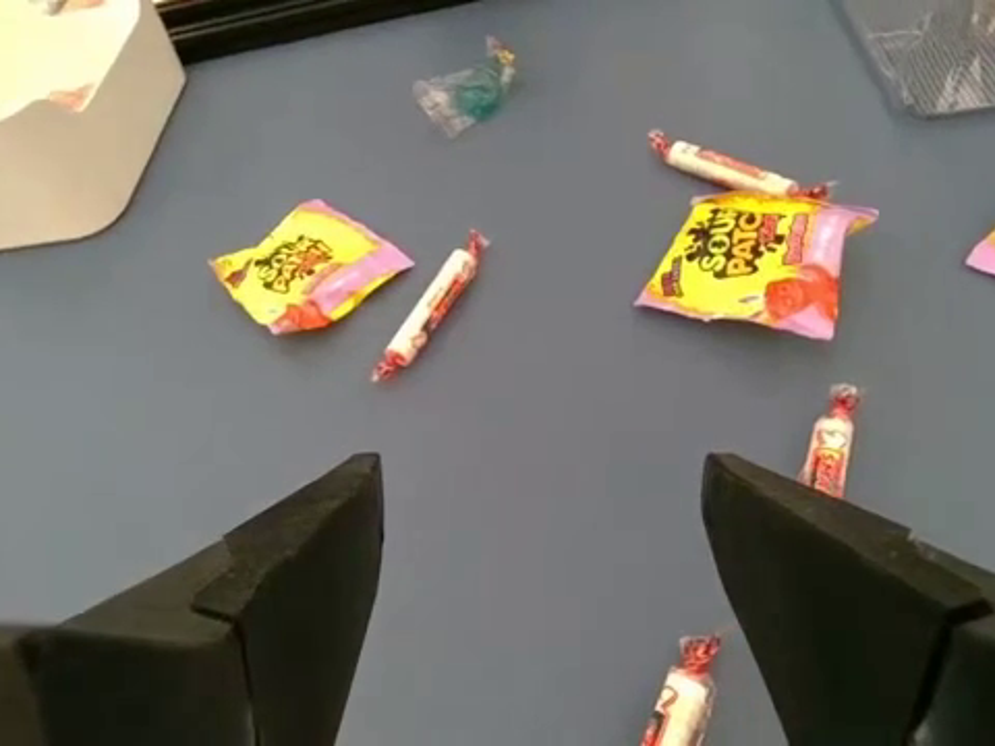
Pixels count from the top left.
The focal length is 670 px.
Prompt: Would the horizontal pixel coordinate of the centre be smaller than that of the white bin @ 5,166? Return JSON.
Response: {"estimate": "no"}

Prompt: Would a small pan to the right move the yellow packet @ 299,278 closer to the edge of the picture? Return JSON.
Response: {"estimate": "yes"}

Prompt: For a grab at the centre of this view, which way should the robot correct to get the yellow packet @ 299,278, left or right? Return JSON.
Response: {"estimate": "left"}

